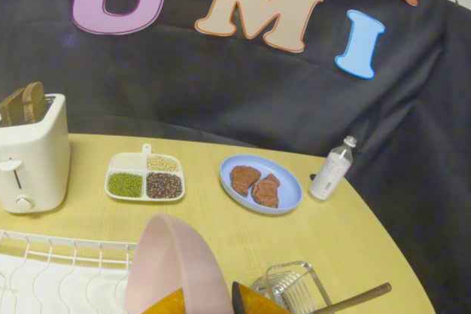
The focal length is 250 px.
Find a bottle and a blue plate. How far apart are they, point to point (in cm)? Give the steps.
Bottle: pixel (337, 163), depth ≈ 55.0 cm
Blue plate: pixel (290, 191), depth ≈ 59.9 cm
Difference in the image plane ≈ 13.7 cm
Depth difference = 59.9 - 55.0 = 4.9 cm
Total distance = √(difference in the image plane² + depth difference²) = √(13.7² + 4.9²) = 14.5 cm
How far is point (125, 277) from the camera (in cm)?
31.0
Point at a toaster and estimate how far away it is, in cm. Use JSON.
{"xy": [26, 151], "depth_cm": 26.6}
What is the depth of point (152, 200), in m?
0.454
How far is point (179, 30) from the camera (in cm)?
55.9
